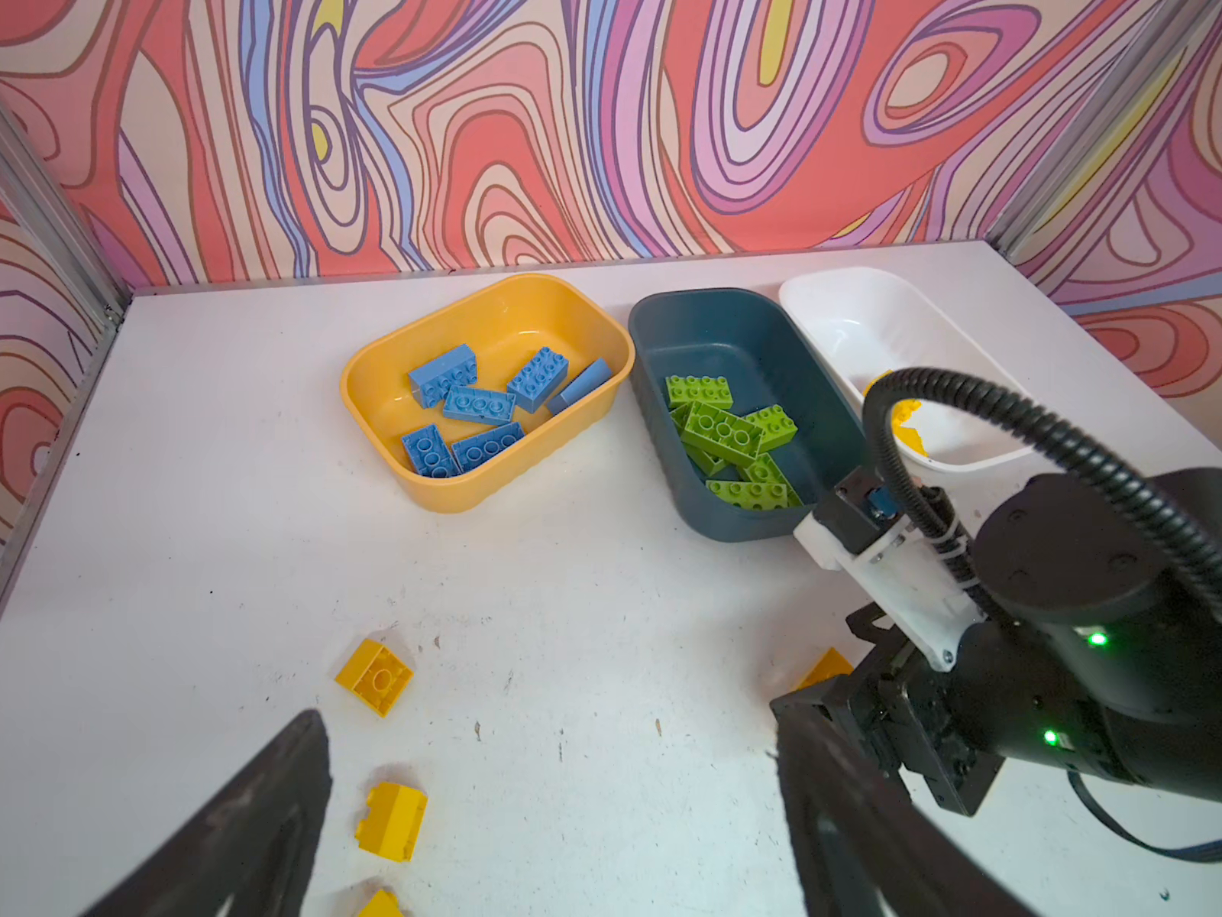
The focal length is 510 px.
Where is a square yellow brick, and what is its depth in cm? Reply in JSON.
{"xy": [373, 677], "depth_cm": 33.6}
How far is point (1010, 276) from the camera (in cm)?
68.8
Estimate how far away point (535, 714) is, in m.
0.350
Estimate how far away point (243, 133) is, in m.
0.510
